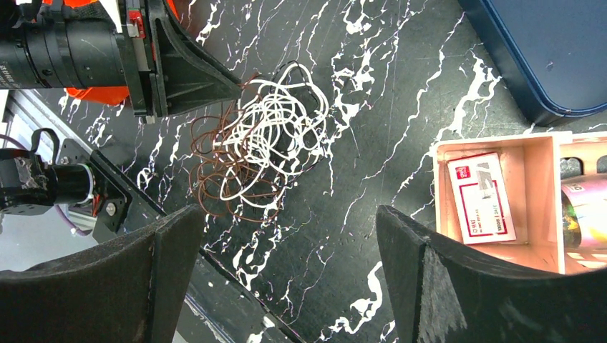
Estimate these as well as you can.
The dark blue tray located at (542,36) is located 0.246 metres from the end effector's fingertips.
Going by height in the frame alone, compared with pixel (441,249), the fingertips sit higher.
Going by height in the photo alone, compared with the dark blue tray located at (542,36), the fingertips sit lower.
